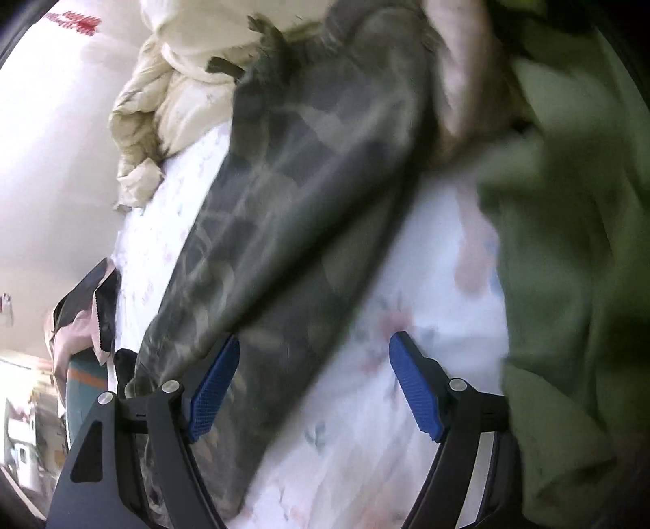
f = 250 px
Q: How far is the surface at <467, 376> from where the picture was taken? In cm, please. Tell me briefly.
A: The surface at <467, 376> is at a depth of 8.6 cm.
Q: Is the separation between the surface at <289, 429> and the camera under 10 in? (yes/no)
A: Yes
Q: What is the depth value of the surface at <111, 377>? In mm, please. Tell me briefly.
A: From the viewpoint of this photo, the surface at <111, 377> is 625 mm away.
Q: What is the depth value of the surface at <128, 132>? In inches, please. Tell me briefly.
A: From where the picture was taken, the surface at <128, 132> is about 20.3 in away.
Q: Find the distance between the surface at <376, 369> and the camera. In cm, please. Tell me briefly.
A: The distance from the camera to the surface at <376, 369> is 11.4 cm.
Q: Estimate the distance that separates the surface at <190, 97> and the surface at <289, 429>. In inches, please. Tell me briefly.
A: As the crow flies, the surface at <190, 97> to the surface at <289, 429> is 21.0 in.
